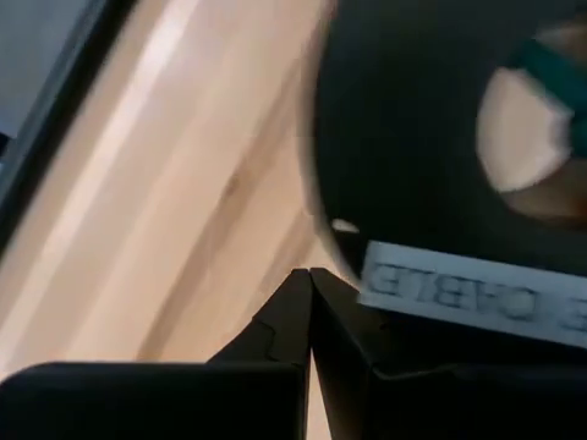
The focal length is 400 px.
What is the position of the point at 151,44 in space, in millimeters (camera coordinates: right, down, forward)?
(-96, -118, 259)

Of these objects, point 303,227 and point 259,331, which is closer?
point 259,331

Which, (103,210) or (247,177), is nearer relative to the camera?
(247,177)

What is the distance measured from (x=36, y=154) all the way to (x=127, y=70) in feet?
0.284

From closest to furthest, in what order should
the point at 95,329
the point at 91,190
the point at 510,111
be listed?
the point at 510,111 → the point at 95,329 → the point at 91,190

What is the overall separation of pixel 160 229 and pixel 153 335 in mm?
60

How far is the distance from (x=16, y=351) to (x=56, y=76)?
0.611 feet

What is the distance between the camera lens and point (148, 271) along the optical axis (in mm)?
221

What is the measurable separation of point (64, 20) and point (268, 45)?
1852 millimetres

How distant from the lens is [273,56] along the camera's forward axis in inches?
8.76

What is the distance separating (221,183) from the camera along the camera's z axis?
8.52 inches

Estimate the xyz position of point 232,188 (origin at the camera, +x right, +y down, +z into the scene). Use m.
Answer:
(-0.033, -0.017, 0.213)

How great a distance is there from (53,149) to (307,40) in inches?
7.47

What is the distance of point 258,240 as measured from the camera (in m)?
0.202

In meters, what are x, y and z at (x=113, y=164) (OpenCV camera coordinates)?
(-0.117, -0.036, 0.248)

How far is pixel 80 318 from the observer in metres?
0.231

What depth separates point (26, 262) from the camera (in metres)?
0.258

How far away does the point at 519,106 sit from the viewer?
0.173 meters

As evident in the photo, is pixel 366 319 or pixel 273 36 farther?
pixel 273 36

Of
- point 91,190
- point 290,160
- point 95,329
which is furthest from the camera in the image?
point 91,190

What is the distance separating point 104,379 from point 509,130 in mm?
184

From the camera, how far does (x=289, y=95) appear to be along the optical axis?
21.4cm

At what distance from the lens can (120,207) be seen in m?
0.239
